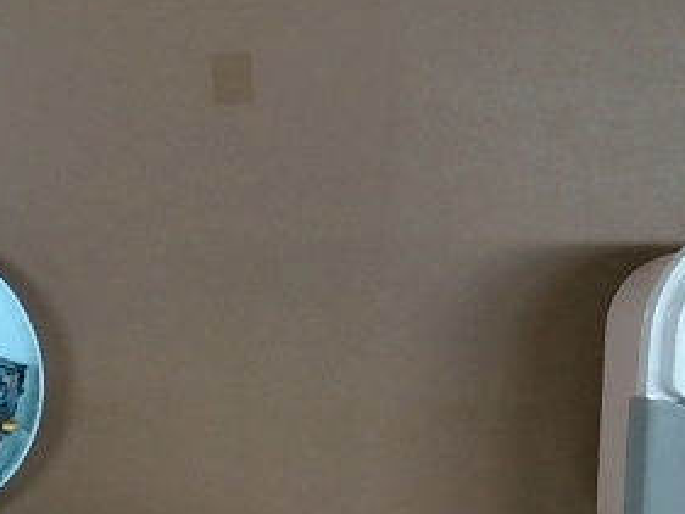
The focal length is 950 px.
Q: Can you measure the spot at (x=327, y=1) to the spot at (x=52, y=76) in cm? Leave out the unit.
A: 17.0
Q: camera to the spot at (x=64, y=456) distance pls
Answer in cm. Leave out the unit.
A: 56.8
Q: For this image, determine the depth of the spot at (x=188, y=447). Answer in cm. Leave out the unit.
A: 57.3
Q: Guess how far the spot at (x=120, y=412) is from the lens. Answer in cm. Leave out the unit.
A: 57.0
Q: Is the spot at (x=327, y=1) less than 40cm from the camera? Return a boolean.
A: False
